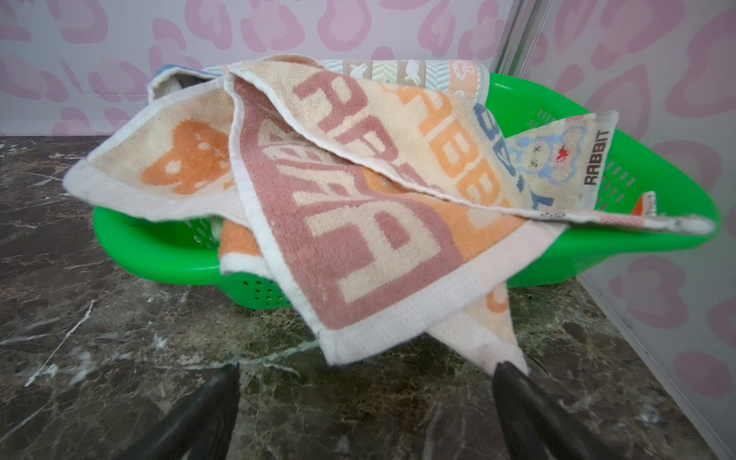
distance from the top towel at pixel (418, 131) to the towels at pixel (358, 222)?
12.7 cm
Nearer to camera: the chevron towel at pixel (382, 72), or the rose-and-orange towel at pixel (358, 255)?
the rose-and-orange towel
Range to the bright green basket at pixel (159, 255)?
11.0 cm
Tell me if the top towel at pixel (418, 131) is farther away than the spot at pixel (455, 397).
yes
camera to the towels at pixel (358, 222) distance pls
10.1 cm
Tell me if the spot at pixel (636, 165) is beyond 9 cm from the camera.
yes
